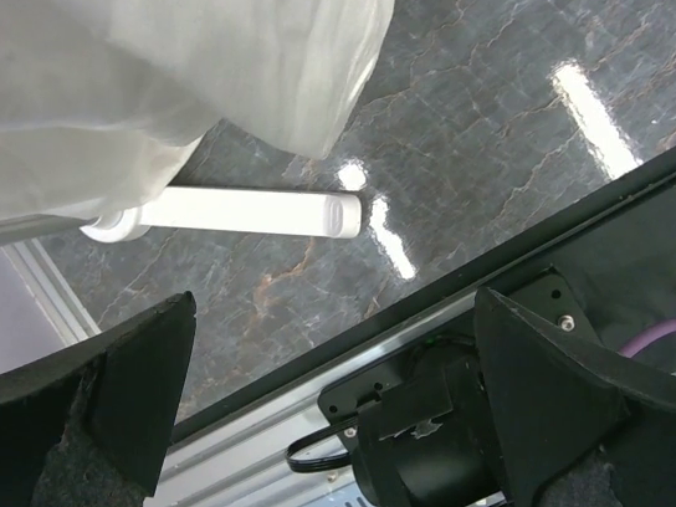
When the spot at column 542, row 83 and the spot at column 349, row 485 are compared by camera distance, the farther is the spot at column 349, row 485.
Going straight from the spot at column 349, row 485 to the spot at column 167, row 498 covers 6.5 inches.
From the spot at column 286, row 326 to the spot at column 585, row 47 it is 11.0 inches.
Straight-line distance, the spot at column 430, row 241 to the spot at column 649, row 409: 10.9 inches.
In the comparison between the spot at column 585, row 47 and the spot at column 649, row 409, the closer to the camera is the spot at column 649, row 409.
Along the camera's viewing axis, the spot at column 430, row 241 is 13.5 inches out.
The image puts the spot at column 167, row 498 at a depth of 16.8 inches.
